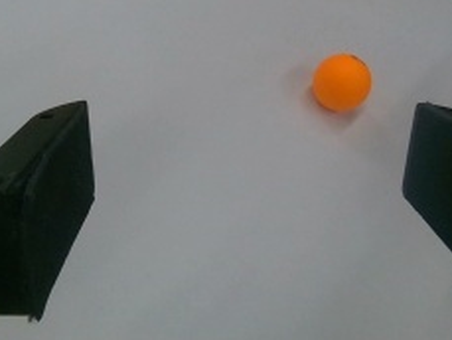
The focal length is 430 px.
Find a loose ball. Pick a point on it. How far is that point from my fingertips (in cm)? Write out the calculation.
Where the fingertips would meet: pixel (243, 130), depth ≈ 11.2 cm
Loose ball: pixel (342, 84), depth ≈ 29.1 cm
Forward = object depth − fingertip depth = 29.1 − 11.2 = 17.9 cm
Right of the fingertips ≈ 8.3 cm
Down from the fingertips ≈ -2.8 cm
Total distance = √(forward² + right² + down²) = √(17.9² + 8.3² + (-2.8)²) = 19.9 cm
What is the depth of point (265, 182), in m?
0.27
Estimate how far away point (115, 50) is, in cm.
30.1
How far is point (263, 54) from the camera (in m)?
0.33
